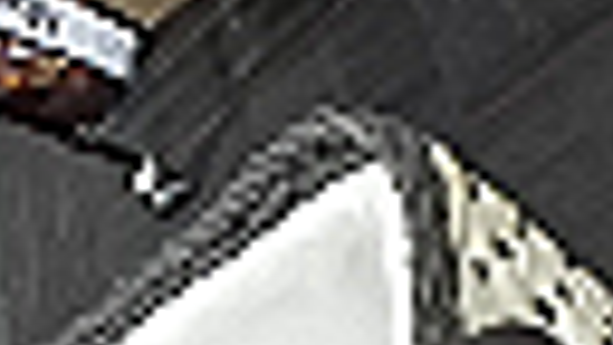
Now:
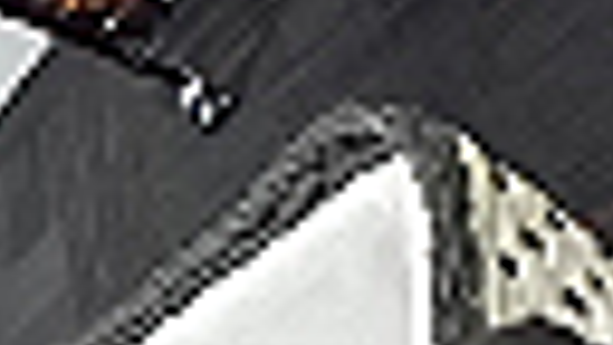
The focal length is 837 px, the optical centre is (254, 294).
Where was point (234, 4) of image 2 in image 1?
[196, 82]
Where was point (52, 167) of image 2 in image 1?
out of view
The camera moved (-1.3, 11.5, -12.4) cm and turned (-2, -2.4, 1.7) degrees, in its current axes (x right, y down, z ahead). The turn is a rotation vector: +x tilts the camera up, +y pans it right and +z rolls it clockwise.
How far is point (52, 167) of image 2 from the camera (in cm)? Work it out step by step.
In image 1: out of view, so can't triangulate
Estimated depth ~ 186.1 cm
